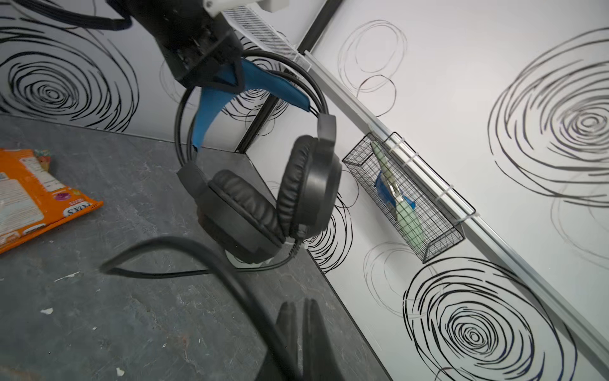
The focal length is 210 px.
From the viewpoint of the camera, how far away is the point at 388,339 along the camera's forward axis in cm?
62.1

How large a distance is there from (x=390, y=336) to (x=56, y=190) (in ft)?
2.659

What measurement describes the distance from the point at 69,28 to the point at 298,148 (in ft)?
1.796

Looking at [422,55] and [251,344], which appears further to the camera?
[422,55]

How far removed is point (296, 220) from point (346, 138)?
0.561 meters

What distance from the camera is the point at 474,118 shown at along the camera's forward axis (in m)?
0.510

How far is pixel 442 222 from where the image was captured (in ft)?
1.741

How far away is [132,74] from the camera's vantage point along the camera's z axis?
1.705 feet

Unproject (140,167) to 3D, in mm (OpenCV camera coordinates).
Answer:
(-374, -48, 505)

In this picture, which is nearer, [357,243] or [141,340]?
[141,340]

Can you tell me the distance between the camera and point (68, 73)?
0.452 meters

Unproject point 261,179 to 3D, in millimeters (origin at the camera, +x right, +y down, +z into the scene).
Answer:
(-142, -35, 827)

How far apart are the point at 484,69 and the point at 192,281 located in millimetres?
778

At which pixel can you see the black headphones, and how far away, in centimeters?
[309,188], 18.8 centimeters

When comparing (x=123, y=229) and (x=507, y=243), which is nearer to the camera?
(x=123, y=229)

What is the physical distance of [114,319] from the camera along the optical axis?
0.307m

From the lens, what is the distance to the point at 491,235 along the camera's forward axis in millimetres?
471

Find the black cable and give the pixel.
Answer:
[171, 273]

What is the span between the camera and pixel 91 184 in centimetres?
40.8
